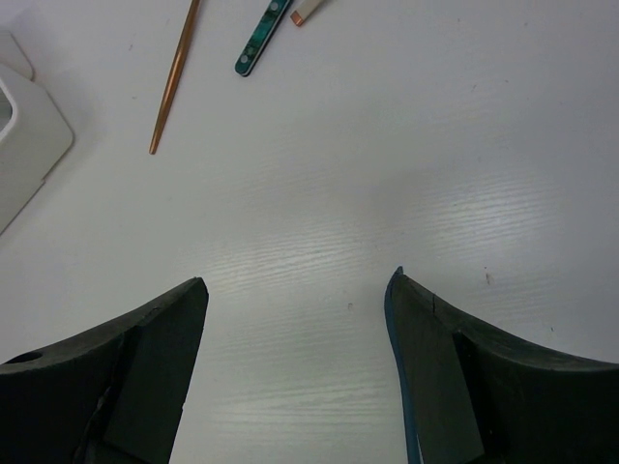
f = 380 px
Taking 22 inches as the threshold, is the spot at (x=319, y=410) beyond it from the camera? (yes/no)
No.
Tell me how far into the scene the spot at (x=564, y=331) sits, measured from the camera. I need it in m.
About 0.225 meters from the camera.
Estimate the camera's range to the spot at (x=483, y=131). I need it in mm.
Depth: 249 millimeters.
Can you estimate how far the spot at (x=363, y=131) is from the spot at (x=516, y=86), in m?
About 0.103 meters, straight-line.
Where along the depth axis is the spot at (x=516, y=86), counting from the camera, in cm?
24.5 centimeters.
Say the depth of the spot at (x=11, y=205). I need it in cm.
Close to 36.7 centimeters.
